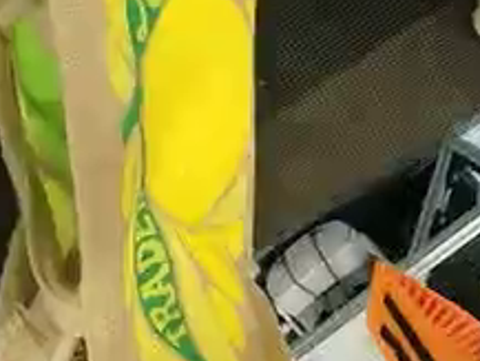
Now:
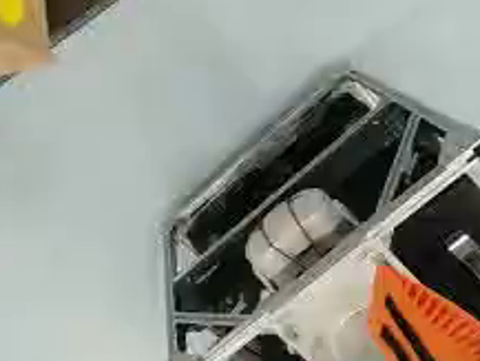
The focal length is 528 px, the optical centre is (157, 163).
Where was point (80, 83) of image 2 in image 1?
hidden
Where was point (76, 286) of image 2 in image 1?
out of view
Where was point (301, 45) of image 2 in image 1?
hidden
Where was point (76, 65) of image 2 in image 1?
hidden
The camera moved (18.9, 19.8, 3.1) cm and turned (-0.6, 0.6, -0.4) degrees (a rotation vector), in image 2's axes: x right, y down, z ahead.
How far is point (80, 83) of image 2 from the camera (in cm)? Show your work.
In image 1: hidden, so can't triangulate
Depth ≈ 112.6 cm
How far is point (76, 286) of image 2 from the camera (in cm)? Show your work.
In image 1: out of view, so can't triangulate
Depth ≈ 130.6 cm
